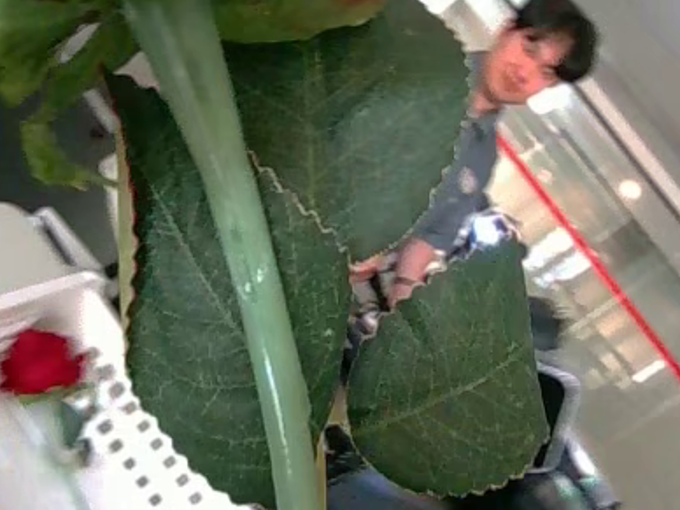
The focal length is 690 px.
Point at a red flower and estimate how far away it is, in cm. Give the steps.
Location: (34, 361)
Edges: (2, 362), (83, 362)
Apparent size = 83 − 2 = 81 px
Real size ≈ 8.1 cm
Depth = focal length × real size / apparent size = 690 × 8.1 / 81 = 69.0 cm
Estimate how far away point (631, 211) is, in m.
5.34
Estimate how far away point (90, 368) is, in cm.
77.8
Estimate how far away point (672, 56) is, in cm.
394.3
